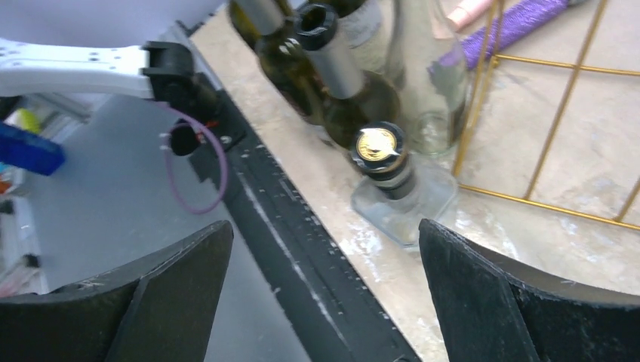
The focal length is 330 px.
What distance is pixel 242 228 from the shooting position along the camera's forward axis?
0.51 m

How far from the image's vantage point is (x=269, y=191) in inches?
20.24

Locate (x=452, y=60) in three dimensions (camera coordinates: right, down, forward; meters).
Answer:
(0.113, -0.112, 0.293)

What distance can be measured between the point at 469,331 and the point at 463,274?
1.7cm

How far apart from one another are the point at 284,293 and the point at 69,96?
26.59 inches

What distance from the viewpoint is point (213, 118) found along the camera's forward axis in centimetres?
58.8

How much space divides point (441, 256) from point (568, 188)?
34.9cm

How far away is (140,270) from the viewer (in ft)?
0.30

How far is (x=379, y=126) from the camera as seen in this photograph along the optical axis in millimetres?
173

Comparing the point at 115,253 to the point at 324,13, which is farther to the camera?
the point at 115,253

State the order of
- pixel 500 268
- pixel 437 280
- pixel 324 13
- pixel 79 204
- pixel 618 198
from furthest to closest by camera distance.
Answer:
pixel 79 204
pixel 618 198
pixel 324 13
pixel 437 280
pixel 500 268

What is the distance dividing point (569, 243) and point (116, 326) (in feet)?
1.40

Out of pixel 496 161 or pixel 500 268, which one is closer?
pixel 500 268

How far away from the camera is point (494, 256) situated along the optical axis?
0.10 meters

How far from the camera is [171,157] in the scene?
60.5 centimetres

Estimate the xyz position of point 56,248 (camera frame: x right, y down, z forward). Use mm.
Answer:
(-538, 125, 645)

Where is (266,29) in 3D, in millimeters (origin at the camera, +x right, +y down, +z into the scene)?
(-54, -143, 297)

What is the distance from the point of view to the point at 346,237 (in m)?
0.45

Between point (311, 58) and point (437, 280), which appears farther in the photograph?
point (311, 58)

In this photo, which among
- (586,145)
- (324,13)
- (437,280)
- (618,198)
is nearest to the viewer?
(437,280)

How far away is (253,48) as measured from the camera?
0.39 metres

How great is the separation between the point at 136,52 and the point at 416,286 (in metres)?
0.51

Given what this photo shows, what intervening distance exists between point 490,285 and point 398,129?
3.99 inches
